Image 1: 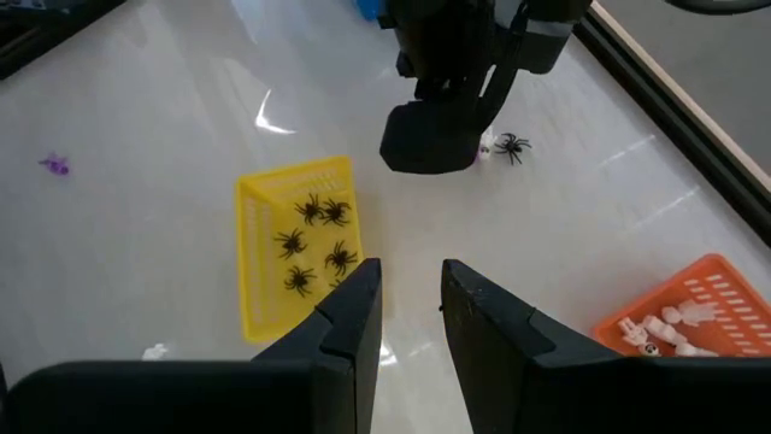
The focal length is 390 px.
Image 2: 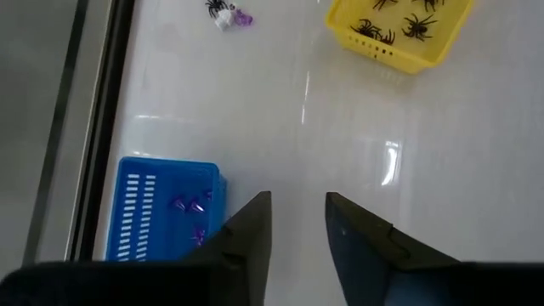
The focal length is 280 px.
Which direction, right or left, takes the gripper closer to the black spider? Right.
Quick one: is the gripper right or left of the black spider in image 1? Left.
